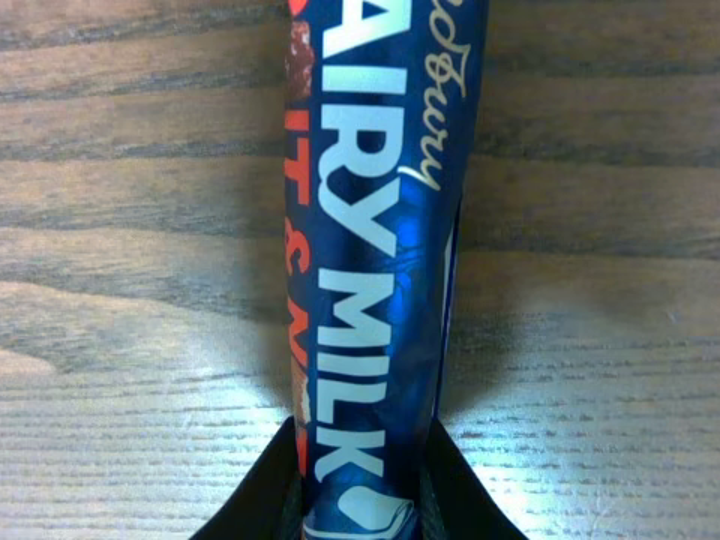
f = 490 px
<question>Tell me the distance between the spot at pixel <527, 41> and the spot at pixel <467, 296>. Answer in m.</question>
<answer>Around 0.043 m.</answer>
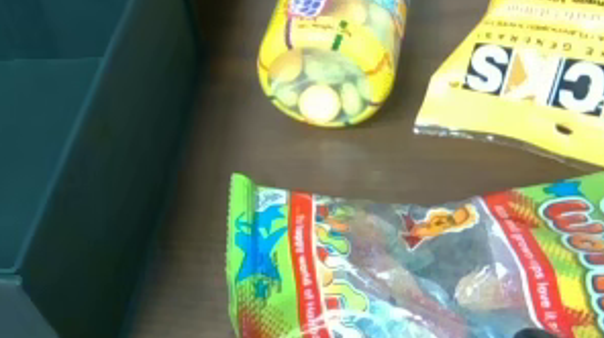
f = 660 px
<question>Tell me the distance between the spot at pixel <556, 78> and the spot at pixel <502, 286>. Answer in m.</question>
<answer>Around 0.095 m.</answer>
